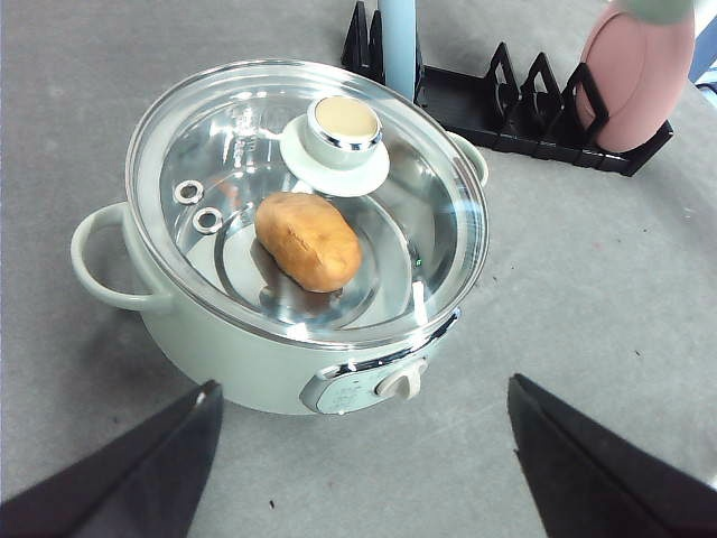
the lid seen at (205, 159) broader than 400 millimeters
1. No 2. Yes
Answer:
1. No
